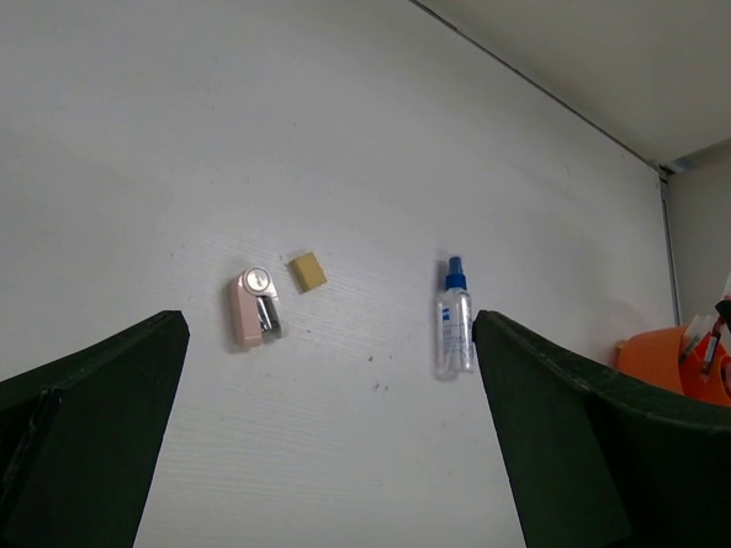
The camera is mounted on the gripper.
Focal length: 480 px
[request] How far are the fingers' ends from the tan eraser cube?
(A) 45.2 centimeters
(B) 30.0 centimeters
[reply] B
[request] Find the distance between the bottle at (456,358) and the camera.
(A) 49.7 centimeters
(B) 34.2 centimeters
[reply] A
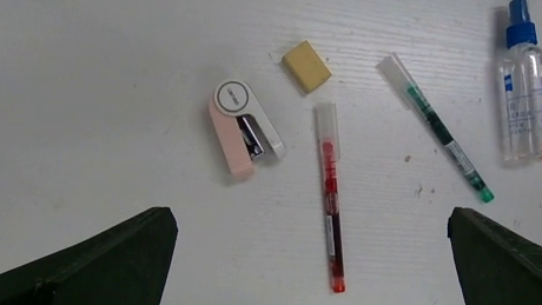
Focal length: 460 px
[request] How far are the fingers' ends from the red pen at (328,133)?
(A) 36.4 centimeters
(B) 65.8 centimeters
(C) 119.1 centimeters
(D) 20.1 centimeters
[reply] D
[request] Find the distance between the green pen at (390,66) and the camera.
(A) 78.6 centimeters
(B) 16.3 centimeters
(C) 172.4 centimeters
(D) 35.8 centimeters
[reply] D
